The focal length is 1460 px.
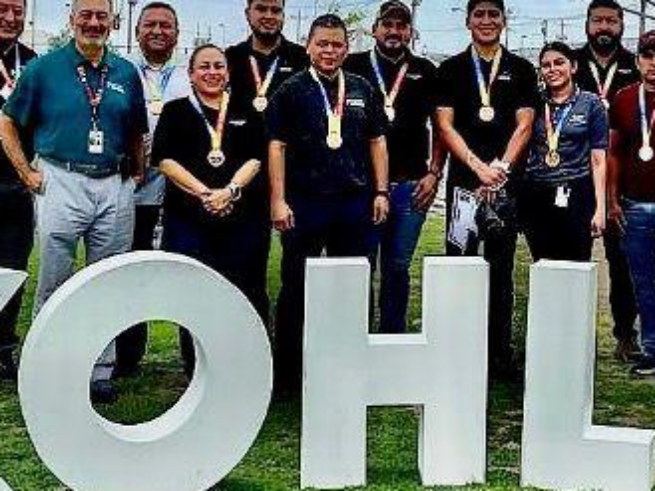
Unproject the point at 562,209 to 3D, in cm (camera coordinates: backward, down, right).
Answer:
(-626, -16, 101)

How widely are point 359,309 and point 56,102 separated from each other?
168cm

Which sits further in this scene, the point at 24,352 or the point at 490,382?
the point at 490,382

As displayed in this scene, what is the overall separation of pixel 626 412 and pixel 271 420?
151 cm

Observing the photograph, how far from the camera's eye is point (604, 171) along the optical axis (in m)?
6.27

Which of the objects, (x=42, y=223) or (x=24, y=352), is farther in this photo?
(x=42, y=223)

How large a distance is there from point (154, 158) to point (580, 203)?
1830mm

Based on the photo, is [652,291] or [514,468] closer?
[514,468]

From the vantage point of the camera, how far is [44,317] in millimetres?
4484

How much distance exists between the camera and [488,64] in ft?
20.5

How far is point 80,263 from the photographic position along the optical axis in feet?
34.4

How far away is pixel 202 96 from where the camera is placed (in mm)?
5848

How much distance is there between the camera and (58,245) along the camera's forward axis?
19.2ft

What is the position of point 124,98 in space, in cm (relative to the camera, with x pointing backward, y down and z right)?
(-586, -58, -80)

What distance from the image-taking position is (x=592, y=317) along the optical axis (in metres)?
4.74

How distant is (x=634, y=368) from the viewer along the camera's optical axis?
6.98m

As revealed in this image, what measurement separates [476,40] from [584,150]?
67 cm

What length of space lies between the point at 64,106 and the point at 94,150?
0.20m

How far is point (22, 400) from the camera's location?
446 centimetres

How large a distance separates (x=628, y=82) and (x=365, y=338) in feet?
9.16

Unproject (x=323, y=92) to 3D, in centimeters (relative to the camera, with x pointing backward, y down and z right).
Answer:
(-576, -60, -1)
